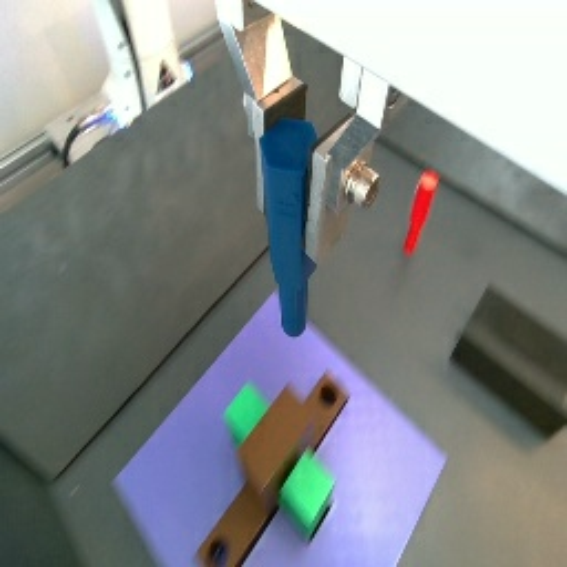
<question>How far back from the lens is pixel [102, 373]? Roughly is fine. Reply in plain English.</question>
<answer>Seen from the camera, pixel [102, 373] lies at a depth of 41 cm.</answer>
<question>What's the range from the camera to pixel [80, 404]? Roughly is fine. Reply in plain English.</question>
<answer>The distance between the lens and pixel [80, 404] is 40 cm.</answer>
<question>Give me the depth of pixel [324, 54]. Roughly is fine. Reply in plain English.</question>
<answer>From where the picture was taken, pixel [324, 54] is about 59 cm away.</answer>
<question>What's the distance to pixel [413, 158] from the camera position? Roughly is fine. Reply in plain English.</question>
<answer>Seen from the camera, pixel [413, 158] lies at a depth of 62 cm.</answer>
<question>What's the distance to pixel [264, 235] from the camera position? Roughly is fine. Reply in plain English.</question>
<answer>The z-distance from the camera to pixel [264, 235] is 53 cm.</answer>
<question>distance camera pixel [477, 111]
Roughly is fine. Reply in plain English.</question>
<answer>Pixel [477, 111] is at a depth of 6 cm.</answer>
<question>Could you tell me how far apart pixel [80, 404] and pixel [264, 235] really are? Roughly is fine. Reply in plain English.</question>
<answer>The segment joining pixel [80, 404] and pixel [264, 235] has a length of 29 cm.</answer>
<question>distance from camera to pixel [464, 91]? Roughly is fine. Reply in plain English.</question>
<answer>Pixel [464, 91] is at a depth of 6 cm.</answer>
